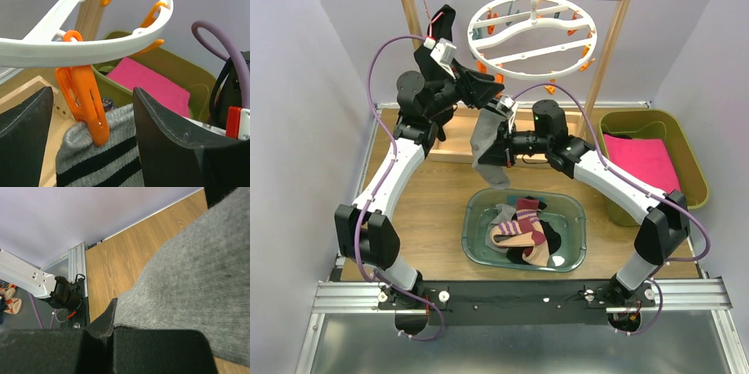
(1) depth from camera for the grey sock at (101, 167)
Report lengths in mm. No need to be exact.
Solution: 168 millimeters
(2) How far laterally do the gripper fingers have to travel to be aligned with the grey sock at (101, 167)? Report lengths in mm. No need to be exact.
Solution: 5 millimeters to the right
